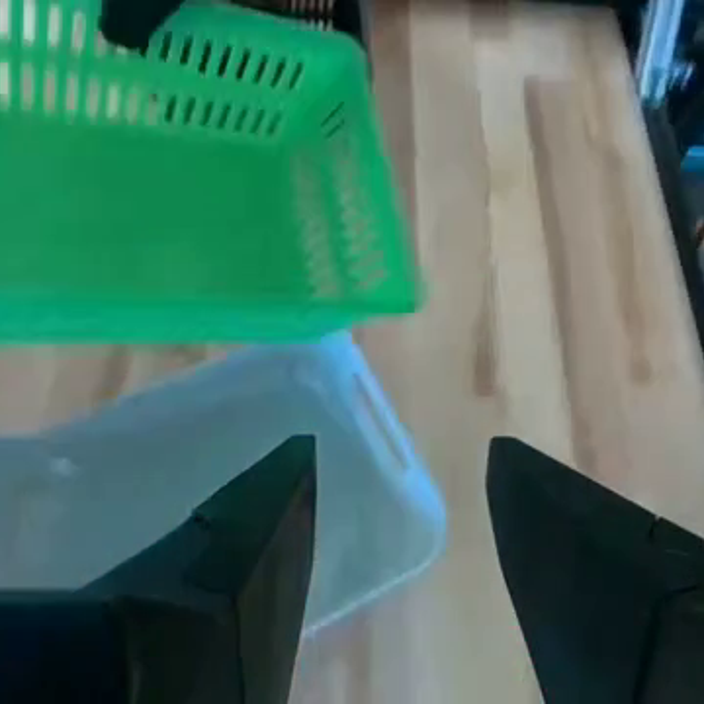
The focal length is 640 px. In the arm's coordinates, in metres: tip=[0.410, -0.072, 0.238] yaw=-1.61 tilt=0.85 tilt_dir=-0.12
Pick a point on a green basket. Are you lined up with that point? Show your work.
Green basket: at (106, 194)
Where the gripper would land, going straight down: (336, 623)
Error right in the image ≈ -0.129 m
Error up in the image ≈ 0.199 m
Image right, in the arm's axes = (cos(yaw), sin(yaw)) = (cos(-1.61), sin(-1.61)) = (-0.039, -0.999)
Image up, in the arm's axes = (-sin(yaw), cos(yaw)) = (0.999, -0.039)
Move = error right × image right + error up × image up = -0.129 × (-0.039, -0.999) + 0.199 × (0.999, -0.039) = (0.204, 0.121) m
New position = tip + move = (0.410, -0.072) + (0.204, 0.121) = (0.614, 0.049) m
Distance to move = √(0.204² + 0.121²) = 0.237 m
Lined up (within 0.02 m)? 0.237 ≥ 0.02, so no
